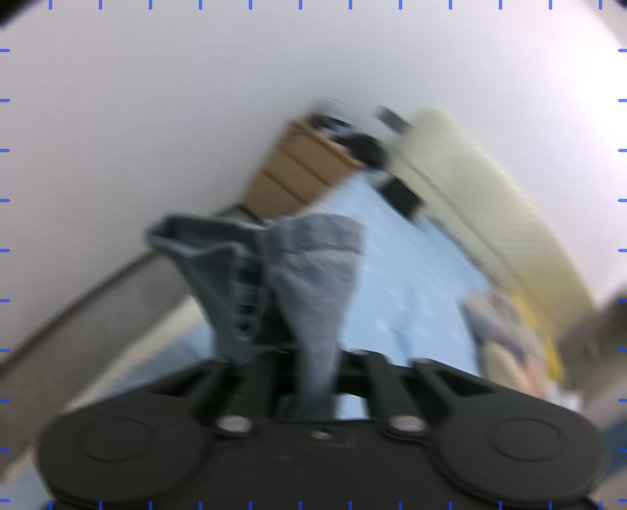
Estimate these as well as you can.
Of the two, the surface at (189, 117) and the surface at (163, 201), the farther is the surface at (163, 201).
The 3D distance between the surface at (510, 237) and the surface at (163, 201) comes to 1639 millimetres.
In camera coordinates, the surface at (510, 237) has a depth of 1356 millimetres.
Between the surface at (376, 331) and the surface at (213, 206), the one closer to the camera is the surface at (376, 331).
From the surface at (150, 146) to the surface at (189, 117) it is 129 millimetres.
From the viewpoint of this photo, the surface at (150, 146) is 596 millimetres away.
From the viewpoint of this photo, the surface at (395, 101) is 1328 millimetres away.
